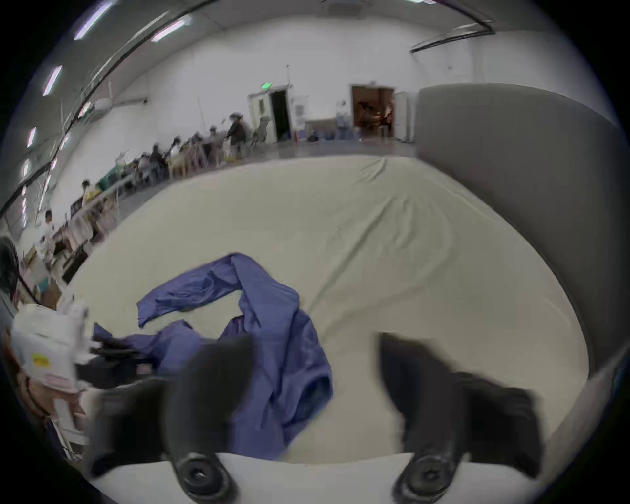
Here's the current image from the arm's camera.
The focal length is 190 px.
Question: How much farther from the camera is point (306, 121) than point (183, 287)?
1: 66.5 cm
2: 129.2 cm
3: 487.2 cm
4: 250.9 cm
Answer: 3

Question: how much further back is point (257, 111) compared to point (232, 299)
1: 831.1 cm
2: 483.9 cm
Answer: 2

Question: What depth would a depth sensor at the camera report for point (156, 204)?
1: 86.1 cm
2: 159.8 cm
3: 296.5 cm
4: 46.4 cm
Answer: 1

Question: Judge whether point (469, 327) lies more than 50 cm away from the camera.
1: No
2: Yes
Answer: 1

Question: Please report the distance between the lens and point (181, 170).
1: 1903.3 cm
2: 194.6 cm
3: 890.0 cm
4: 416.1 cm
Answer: 4

